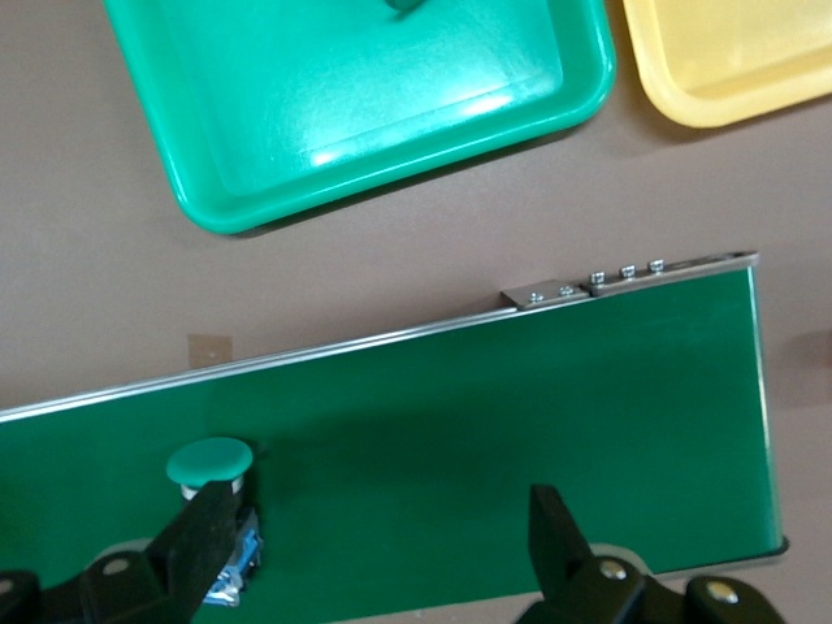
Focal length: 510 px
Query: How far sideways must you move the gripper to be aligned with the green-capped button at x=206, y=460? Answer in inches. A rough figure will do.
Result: Left: 4 inches.
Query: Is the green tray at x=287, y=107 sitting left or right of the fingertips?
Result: Left.
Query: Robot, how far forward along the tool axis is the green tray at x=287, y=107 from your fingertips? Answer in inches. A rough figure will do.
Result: Approximately 6 inches.
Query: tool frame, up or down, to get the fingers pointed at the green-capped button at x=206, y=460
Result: Down.
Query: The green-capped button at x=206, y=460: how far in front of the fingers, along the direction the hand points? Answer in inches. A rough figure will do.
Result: Approximately 3 inches.
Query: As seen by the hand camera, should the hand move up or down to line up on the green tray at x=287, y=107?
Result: Up.
